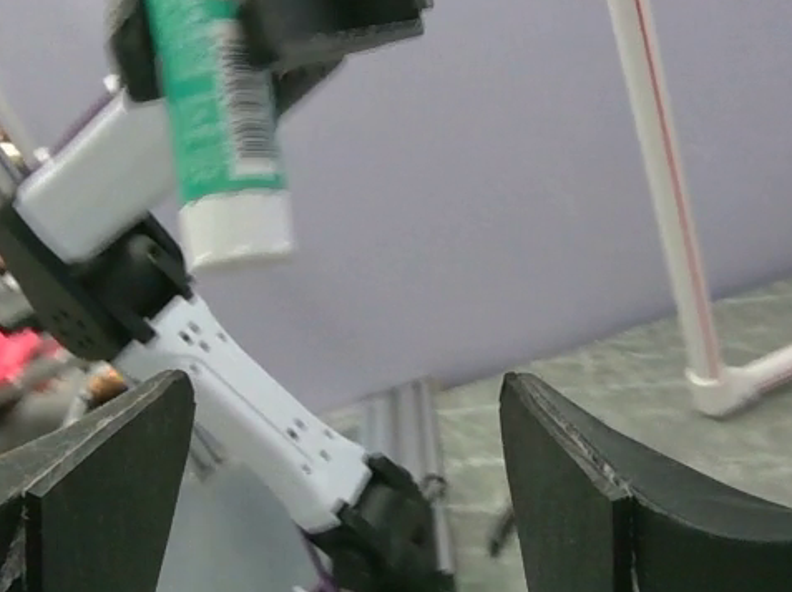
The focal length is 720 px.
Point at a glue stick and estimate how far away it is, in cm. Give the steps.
Position in the image: (236, 213)
Opposite edges: (161, 88), (266, 71)
Apparent size = sqrt((266 - 161)^2 + (88 - 71)^2) = 106 px
Physical size ≈ 1.9 cm
Distance = focal length * physical size / apparent size = 720 * 1.9 / 106 = 12.9 cm
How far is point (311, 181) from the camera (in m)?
0.75
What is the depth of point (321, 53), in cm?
14.7
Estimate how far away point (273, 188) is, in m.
0.13
